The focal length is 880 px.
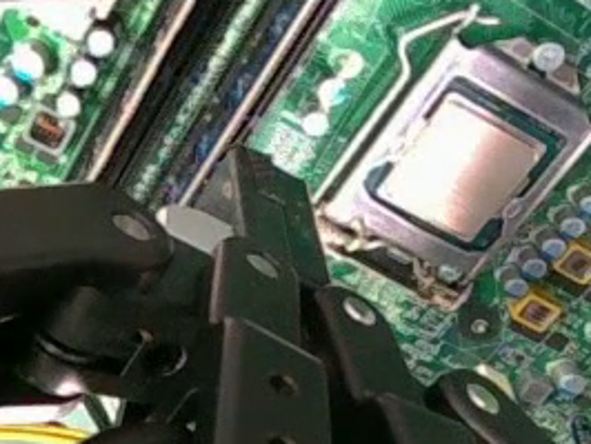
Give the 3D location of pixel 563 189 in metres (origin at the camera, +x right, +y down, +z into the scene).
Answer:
(0.069, -0.008, 0.240)

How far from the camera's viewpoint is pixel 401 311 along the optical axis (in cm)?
25.7

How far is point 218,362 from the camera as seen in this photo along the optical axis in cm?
9.4

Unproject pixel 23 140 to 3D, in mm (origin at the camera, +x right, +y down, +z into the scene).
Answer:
(-71, -21, 223)

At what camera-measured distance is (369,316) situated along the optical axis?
13.4 cm

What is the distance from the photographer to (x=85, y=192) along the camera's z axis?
11.8cm

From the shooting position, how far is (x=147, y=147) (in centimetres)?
22.2

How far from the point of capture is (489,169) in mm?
230

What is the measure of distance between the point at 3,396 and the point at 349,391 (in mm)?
43

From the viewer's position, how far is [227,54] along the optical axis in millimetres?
213

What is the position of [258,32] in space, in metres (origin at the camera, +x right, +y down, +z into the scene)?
(-0.009, -0.045, 0.211)

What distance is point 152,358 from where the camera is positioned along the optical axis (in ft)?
0.363

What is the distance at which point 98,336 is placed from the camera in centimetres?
10.8
